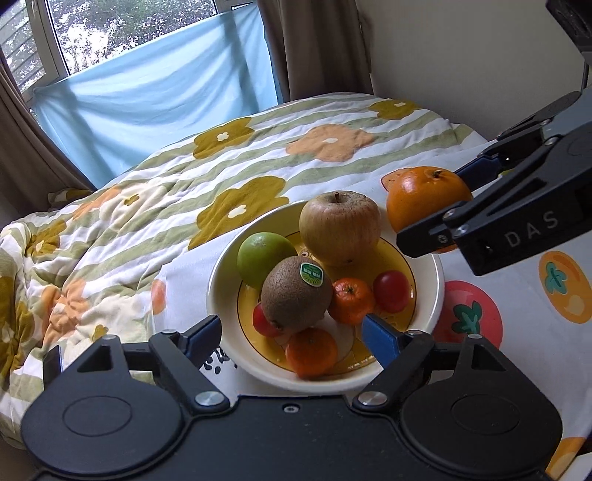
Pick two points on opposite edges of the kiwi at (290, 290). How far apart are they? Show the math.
Actual size ≈ 4.7 cm
Opposite edges: (267, 275), (324, 313)
Apparent size = √((324 − 267)² + (313 − 275)²) = 69 px
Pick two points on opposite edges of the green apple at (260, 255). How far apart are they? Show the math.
Actual size ≈ 5.0 cm
Opposite edges: (240, 275), (282, 236)
Apparent size = √((282 − 240)² + (275 − 236)²) = 57 px
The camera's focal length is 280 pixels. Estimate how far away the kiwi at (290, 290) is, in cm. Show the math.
Distance = focal length × actual size / apparent size = 280 × 4.7 / 69 = 19.1 cm
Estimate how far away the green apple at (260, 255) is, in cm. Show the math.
Distance = focal length × actual size / apparent size = 280 × 5.0 / 57 = 24.6 cm
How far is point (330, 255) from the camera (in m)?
0.227
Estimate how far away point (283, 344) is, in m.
0.212
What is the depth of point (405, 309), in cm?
21.0
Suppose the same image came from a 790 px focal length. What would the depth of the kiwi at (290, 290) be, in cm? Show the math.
Distance = focal length × actual size / apparent size = 790 × 4.7 / 69 = 53.8 cm
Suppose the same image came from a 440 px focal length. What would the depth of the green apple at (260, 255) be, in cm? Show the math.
Distance = focal length × actual size / apparent size = 440 × 5.0 / 57 = 38.6 cm
